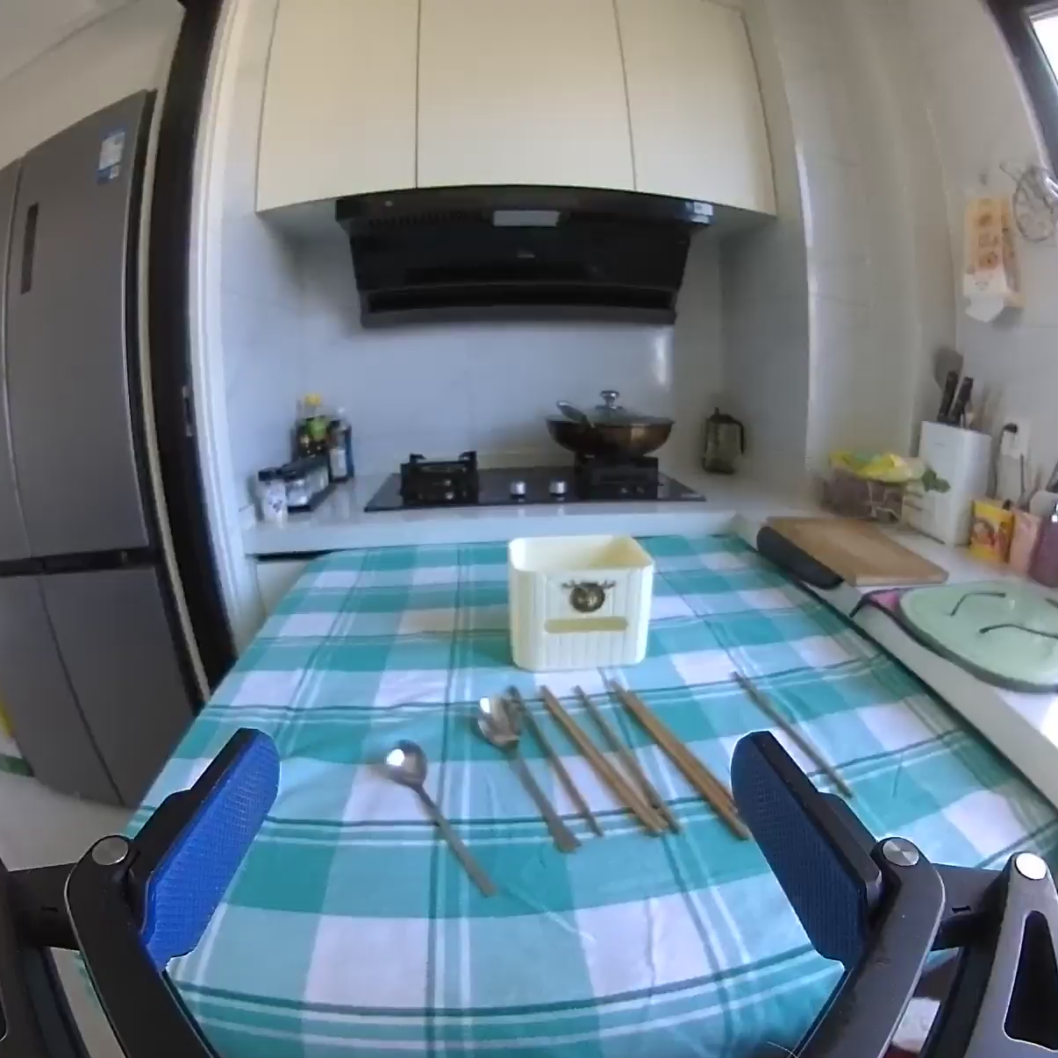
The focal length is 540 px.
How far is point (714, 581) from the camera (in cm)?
86.2
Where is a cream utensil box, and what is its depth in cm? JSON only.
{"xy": [582, 596], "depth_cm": 59.2}
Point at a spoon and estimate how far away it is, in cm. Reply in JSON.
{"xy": [406, 761], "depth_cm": 45.4}
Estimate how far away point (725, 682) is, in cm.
58.4
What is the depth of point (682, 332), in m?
1.461
